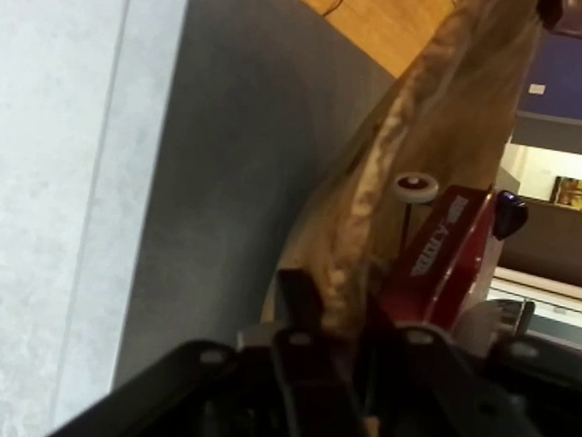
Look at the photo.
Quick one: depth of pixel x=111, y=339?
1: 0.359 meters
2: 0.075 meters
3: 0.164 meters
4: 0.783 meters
3

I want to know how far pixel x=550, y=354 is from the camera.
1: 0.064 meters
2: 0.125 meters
2

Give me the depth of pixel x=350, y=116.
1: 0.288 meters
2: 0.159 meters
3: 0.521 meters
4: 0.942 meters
1

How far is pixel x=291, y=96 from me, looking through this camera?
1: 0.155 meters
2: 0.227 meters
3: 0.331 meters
2

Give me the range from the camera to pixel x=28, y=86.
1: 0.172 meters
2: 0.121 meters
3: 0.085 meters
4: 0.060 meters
1

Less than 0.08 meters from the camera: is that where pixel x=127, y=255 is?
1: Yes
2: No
2

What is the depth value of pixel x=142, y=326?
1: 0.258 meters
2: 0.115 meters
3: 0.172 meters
3

